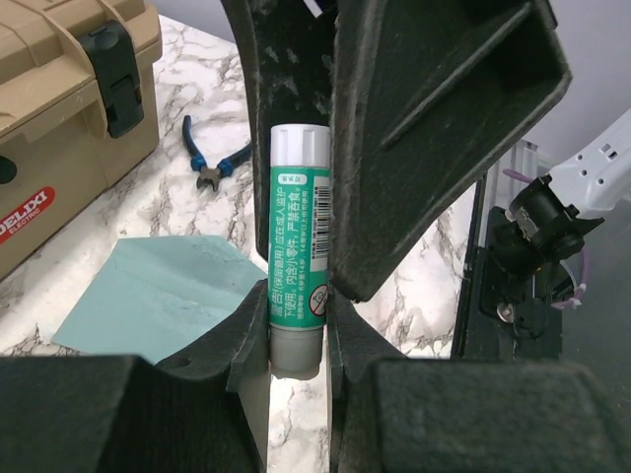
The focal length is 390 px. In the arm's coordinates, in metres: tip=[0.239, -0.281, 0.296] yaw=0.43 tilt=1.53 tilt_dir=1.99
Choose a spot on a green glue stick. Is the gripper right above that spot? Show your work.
Green glue stick: at (299, 256)
Where the gripper would land: (301, 290)
Gap right in the picture ≈ -0.005 m
Gap up in the picture ≈ -0.010 m (measured in the arm's xy plane; from this camera angle, the point appears above the landing spot)
Picture right, in the arm's axes = (cos(yaw), sin(yaw)) = (cos(0.43), sin(0.43)) = (0.909, 0.417)
Picture up, in the arm's axes = (-sin(yaw), cos(yaw)) = (-0.417, 0.909)
Move = gap right × picture right + gap up × picture up = -0.005 × (0.909, 0.417) + (-0.010) × (-0.417, 0.909) = (0.000, -0.011) m
Target = tip + move = (0.239, -0.281) + (0.000, -0.011) = (0.239, -0.292) m
Distance to move = √(0.000² + (-0.011)²) = 0.011 m
Lined up (within 0.02 m)? 0.011 < 0.02, so yes
